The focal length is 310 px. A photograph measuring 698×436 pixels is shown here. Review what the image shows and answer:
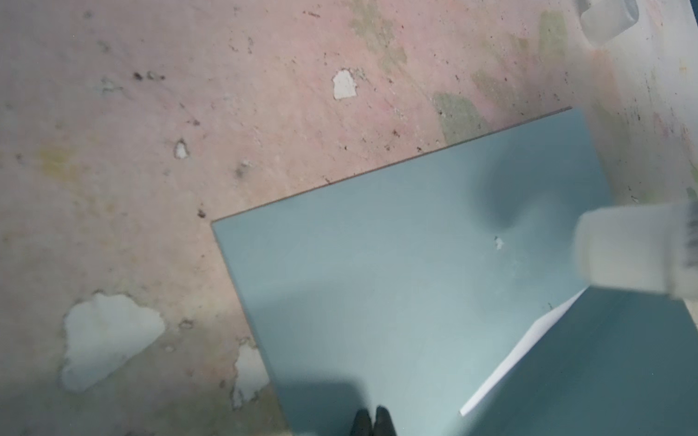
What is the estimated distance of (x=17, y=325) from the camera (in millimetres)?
70

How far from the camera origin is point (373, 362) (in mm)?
99

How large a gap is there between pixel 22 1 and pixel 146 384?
3.58 inches

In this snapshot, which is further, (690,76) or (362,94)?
(690,76)

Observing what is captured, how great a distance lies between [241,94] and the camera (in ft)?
0.33

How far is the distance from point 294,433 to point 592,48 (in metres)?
0.29

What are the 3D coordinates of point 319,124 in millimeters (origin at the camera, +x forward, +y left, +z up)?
(111, 10, 30)

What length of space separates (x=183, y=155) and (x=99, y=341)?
4.7 centimetres

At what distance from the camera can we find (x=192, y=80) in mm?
97

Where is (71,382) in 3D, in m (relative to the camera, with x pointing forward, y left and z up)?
(0.071, 0.061, -0.034)

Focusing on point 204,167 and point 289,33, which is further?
point 289,33

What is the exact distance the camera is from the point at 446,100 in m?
0.14

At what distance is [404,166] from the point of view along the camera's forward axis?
12.3cm

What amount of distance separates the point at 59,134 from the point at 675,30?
509 mm

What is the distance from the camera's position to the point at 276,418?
0.09 metres

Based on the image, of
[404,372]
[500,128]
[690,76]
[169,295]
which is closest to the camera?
[169,295]

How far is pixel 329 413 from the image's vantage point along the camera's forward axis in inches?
3.55
